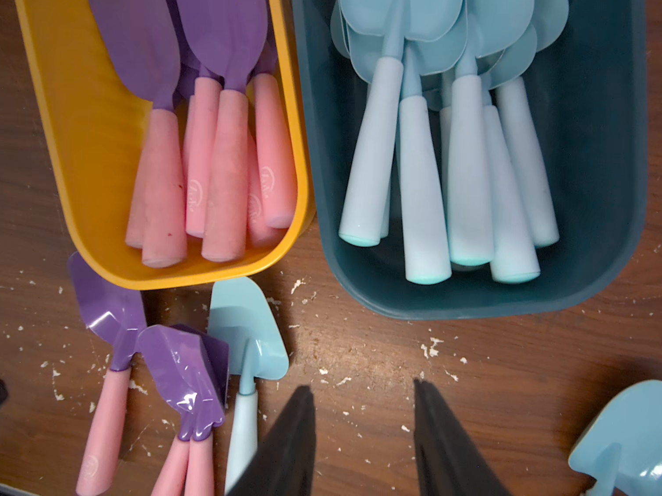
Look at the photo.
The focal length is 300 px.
The yellow box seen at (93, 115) is located 11 inches from the end effector's fingertips.
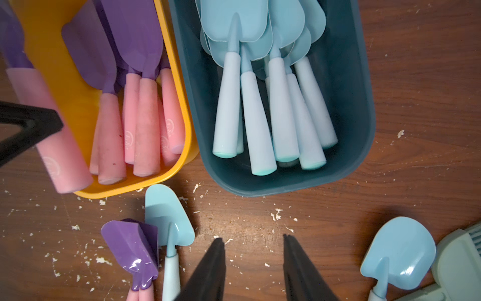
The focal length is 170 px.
The shovel seen at (166, 215) is located 7 inches from the end effector's fingertips.
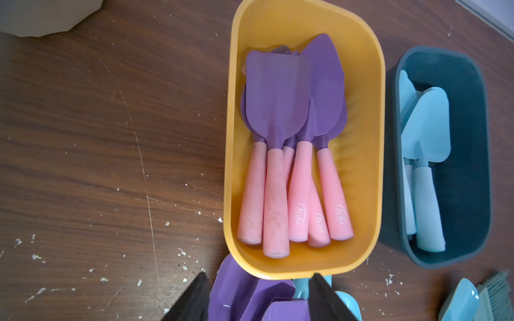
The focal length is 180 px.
The purple shovel seen at (279, 75) is located 7 inches from the end effector's fingertips.
